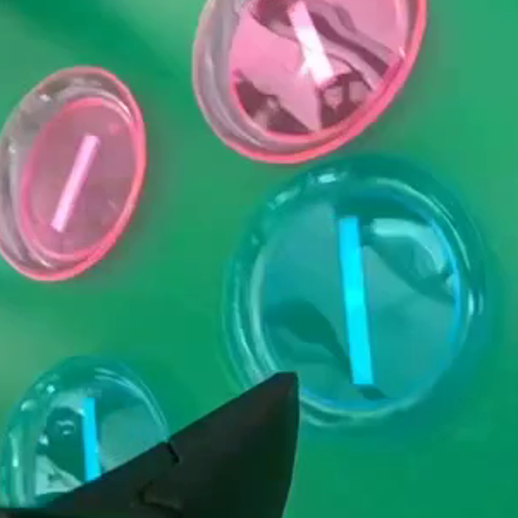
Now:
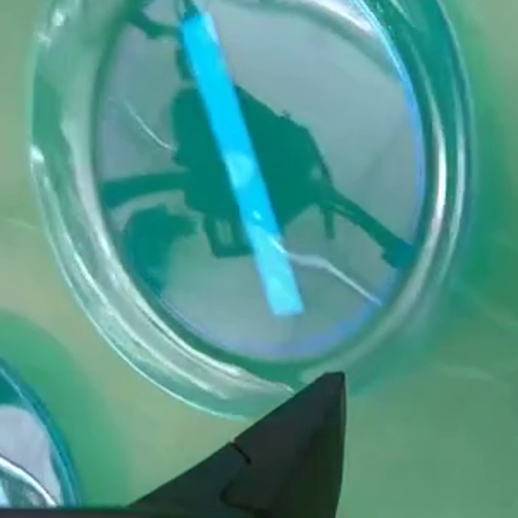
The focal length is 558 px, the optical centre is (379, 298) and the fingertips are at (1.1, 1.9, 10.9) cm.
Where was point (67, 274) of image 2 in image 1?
[230, 341]
